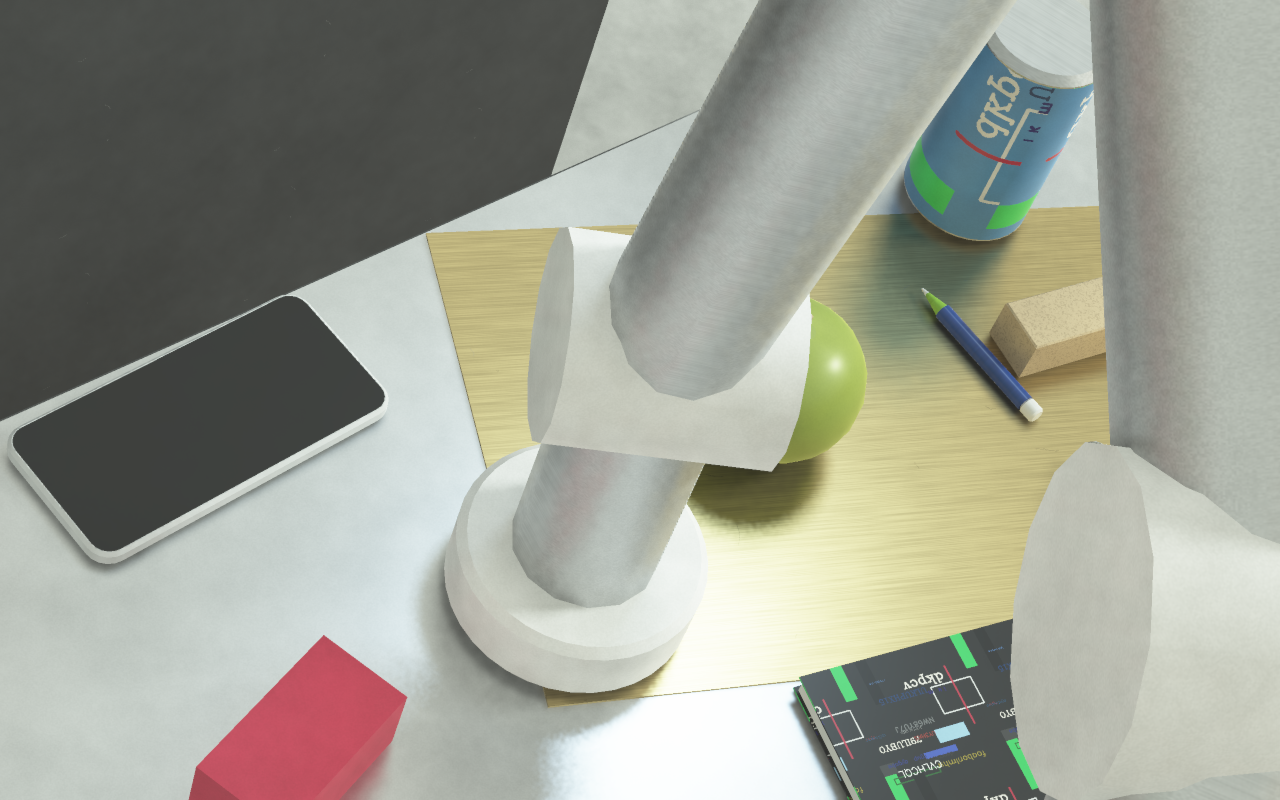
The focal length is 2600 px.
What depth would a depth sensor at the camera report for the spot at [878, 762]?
Approx. 1.101 meters.
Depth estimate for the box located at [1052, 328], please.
Approx. 1.254 meters.
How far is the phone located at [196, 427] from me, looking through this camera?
Approx. 1.121 meters.
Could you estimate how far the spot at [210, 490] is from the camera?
Approx. 1.104 meters.
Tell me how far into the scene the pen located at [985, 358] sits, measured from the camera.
Approx. 1.256 meters.
